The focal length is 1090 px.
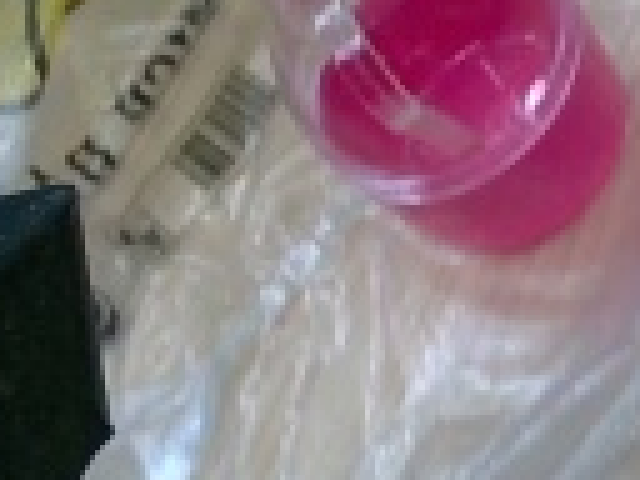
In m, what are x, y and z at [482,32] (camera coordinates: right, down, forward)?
(0.032, -0.041, 0.212)

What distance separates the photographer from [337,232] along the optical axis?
0.279 metres

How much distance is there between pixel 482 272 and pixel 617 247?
0.109 ft

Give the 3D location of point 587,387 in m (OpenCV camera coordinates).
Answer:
(0.057, 0.031, 0.223)

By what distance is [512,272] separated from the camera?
0.814 feet

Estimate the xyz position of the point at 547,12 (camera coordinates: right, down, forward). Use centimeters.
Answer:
(4.7, -4.6, 21.7)

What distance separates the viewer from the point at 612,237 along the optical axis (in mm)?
238

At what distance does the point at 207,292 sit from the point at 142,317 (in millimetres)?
21

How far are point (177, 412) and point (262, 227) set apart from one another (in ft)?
0.169

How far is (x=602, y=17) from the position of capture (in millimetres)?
261

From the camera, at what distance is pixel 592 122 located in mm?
227

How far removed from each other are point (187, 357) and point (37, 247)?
200 mm

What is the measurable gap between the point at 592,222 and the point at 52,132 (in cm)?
16.6

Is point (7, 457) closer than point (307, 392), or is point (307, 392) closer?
point (7, 457)

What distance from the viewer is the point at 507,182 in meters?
0.220

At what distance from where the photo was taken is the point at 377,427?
0.252 meters

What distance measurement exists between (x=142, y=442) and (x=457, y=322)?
89mm

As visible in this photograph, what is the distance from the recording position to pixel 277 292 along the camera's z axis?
11.06 inches

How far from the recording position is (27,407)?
9.0cm
